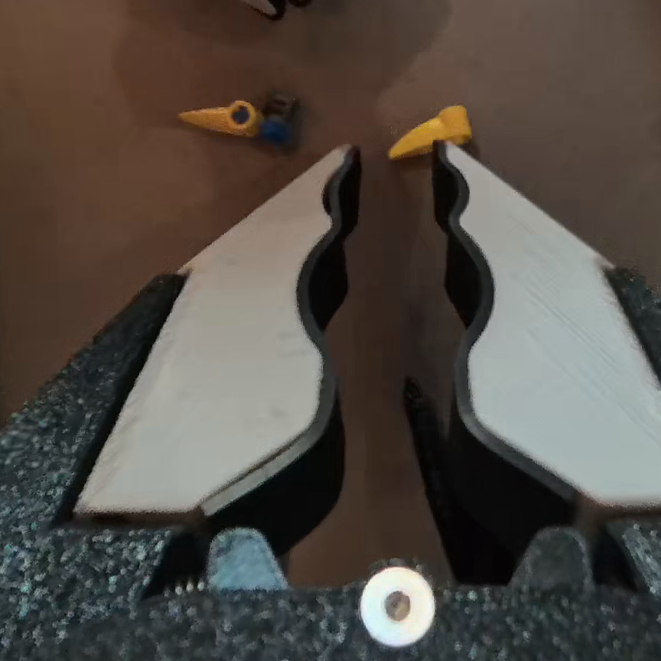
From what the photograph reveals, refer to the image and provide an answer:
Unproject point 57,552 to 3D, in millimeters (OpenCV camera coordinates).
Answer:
(-25, 20, 68)

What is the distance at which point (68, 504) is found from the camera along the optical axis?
72mm

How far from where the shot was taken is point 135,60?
17.4cm

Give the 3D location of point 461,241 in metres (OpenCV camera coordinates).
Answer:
(0.022, -0.016, 0.099)

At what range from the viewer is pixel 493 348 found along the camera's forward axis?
81mm

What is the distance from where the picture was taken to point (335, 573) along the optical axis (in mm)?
170

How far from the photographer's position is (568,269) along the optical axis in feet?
0.297

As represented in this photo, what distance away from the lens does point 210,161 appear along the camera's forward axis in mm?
171

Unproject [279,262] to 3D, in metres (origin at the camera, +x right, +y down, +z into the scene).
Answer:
(-0.007, -0.012, 0.098)

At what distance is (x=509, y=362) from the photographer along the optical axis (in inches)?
3.11

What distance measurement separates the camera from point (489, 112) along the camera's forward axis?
0.152m

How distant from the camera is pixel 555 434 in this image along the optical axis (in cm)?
7.1
